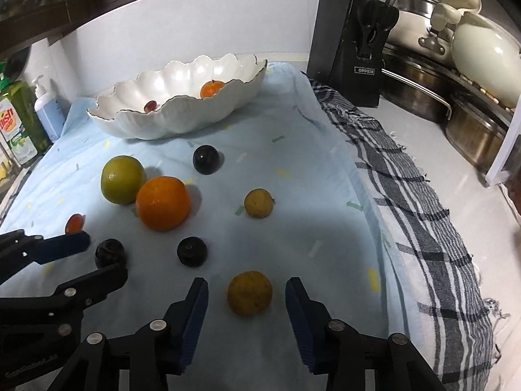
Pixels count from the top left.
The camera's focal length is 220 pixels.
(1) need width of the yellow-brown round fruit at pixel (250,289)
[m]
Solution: ~0.027 m.
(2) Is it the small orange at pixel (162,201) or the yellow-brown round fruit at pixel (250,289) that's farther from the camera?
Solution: The small orange.
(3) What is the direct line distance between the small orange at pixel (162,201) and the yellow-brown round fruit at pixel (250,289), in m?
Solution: ~0.092 m.
